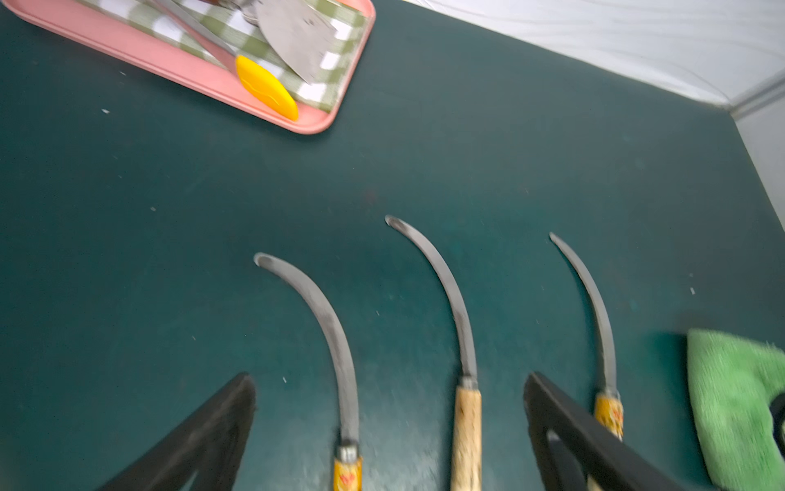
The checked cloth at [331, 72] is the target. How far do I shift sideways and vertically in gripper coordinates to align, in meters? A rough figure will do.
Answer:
Left 0.06 m and up 0.11 m.
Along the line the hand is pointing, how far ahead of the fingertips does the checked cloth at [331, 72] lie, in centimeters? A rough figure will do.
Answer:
29 cm.
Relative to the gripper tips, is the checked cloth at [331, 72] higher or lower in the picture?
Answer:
Higher.
